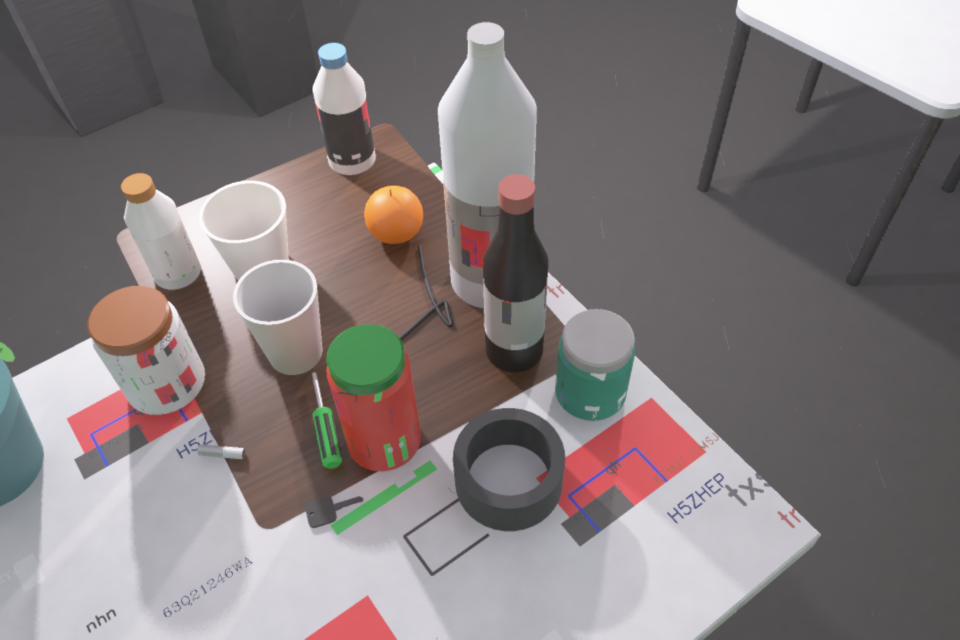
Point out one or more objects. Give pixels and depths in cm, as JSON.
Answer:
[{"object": "jar", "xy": [374, 396], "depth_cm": 71.2}]

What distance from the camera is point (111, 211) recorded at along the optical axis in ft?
6.35

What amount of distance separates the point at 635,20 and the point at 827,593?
1564 millimetres

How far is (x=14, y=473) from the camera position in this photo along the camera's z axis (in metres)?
0.78

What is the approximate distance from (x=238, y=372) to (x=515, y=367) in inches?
11.18

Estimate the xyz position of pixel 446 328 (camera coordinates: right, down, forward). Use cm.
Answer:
(-3.5, 0.9, 91.6)

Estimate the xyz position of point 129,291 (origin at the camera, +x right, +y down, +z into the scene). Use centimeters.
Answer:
(-32.6, -2.7, 80.6)

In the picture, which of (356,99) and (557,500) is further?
(356,99)

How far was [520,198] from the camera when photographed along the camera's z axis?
2.315 feet

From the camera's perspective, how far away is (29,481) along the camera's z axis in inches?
31.94

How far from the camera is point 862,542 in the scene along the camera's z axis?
4.694 feet

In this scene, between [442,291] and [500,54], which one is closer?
[500,54]

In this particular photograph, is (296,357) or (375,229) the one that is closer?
(296,357)

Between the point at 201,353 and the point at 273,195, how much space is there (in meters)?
0.18

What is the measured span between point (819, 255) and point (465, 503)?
1296mm

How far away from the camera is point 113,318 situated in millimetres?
787

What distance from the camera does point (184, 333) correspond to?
2.703 ft

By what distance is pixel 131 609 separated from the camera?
0.74 metres
